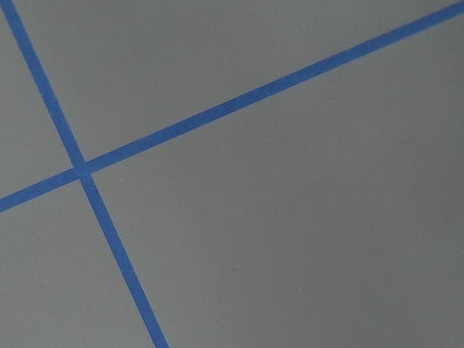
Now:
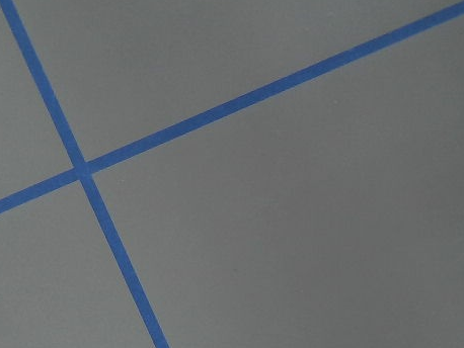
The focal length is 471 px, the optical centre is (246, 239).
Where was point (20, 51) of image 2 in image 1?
[20, 51]
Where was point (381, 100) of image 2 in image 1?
[379, 100]
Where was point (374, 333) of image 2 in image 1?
[372, 332]
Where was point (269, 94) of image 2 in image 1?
[268, 94]
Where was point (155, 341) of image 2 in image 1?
[154, 340]
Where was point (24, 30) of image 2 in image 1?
[24, 31]
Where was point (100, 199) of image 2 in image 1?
[100, 199]
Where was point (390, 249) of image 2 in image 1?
[388, 248]
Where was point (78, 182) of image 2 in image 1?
[78, 181]
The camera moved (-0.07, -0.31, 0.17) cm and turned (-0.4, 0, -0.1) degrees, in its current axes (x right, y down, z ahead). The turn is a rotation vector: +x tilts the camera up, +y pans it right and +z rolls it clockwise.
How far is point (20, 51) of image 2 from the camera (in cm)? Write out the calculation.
Match in image 1: (20, 51)
Lens distortion: small
Without the rotation = (20, 51) rotated by (0.4, 0, 0.1) degrees = (20, 47)
Parallax in y = 47 - 51 = -4 px, too small to triangulate
Depth by eye ≈ 36.4 cm
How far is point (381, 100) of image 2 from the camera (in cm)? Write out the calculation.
Match in image 1: (379, 100)
Lens distortion: small
Without the rotation = (379, 100) rotated by (0.4, 0, 0.1) degrees = (380, 97)
Parallax in y = 97 - 100 = -3 px, too small to triangulate
Depth by eye ≈ 37.9 cm
